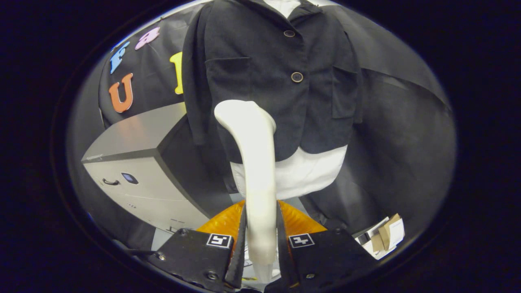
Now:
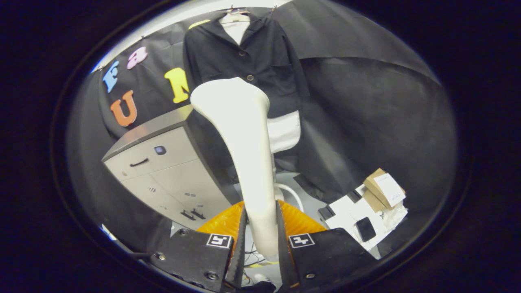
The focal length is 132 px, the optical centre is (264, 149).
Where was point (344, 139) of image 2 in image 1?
[371, 173]
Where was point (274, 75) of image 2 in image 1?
[334, 82]
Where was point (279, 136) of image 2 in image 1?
[314, 178]
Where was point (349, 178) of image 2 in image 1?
[360, 212]
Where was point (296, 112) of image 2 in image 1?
[345, 147]
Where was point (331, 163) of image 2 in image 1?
[346, 193]
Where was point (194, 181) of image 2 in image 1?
[182, 216]
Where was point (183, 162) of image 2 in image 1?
[165, 199]
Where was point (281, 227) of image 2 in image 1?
on the gripper
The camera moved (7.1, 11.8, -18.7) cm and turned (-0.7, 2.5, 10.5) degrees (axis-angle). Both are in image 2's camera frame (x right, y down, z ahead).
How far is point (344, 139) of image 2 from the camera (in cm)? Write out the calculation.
Match in image 1: (371, 173)
Lens distortion: too large to triangulate
Estimated depth ≈ 76.6 cm
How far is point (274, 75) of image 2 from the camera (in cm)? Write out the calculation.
Match in image 1: (334, 82)
Lens distortion: too large to triangulate
Estimated depth ≈ 40.6 cm
